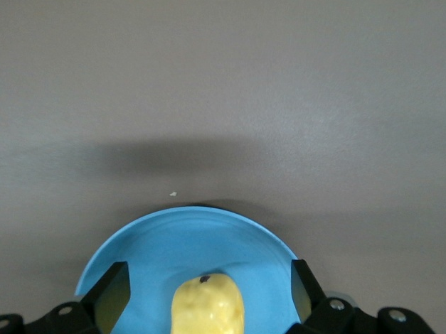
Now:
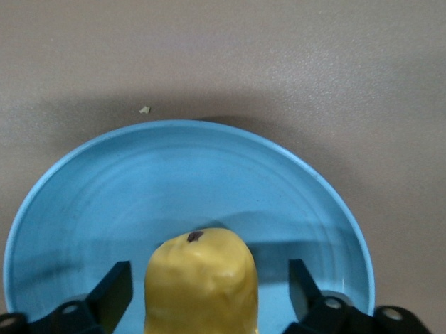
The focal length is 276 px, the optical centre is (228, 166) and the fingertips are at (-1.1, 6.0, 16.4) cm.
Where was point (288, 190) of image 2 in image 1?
[264, 249]
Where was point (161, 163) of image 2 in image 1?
[182, 229]
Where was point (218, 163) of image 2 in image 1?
[219, 230]
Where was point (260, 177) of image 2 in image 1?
[246, 239]
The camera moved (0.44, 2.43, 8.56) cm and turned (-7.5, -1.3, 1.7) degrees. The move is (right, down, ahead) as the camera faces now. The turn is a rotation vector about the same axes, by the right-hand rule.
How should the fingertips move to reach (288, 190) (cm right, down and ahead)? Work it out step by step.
Same point in image 1: (264, 249)
Lens distortion: small
Corrected for the turn = (264, 249) rotated by (7.5, 1.3, -1.7) degrees = (271, 210)
Disparity in y = 210 - 190 = 20 px
Pixels from centre = 210 - 166 = 44 px
Depth = (focal length × move down - pixels from centre × move ahead) / disparity = (276 × 2.43 - 44 × 8.56) / 20 = (670.68 - 376.64) / 20 = 294.04 / 20 = 14.7 cm
Right of the camera = (x - centre x) × depth / focal length = (288 - 228) × 14.7 / 276 = 3.2 cm
Down from the camera = (y - centre y) × depth / focal length = (190 - 166) × 14.7 / 276 = 1.3 cm
Offset = (right, down, depth) - fingertips = (3.2, 1.3, 14.7) - (-1.1, 6.0, 16.4) = (4.3, -4.7, -1.7) cm
Between the fingers? no
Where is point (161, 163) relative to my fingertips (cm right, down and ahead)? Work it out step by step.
Same point in image 1: (182, 229)
Lens distortion: small
Corrected for the turn = (182, 229) rotated by (7.5, 1.3, -1.7) degrees = (191, 193)
Disparity in x = 191 - 161 = 30 px
Pixels from centre = 191 - 228 = -37 px
Depth = (focal length × move right - pixels from centre × move ahead) / disparity = (276 × 0.44 - (-37) × 8.56) / 30 = (121.44 - (-316.72)) / 30 = 438.16 / 30 = 14.6 cm
Right of the camera = (x - centre x) × depth / focal length = (161 - 228) × 14.6 / 276 = -3.5 cm
Down from the camera = (y - centre y) × depth / focal length = (163 - 166) × 14.6 / 276 = -0.2 cm
Offset = (right, down, depth) - fingertips = (-3.5, -0.2, 14.6) - (-1.1, 6.0, 16.4) = (-2.4, -6.2, -1.8) cm
Between the fingers? no
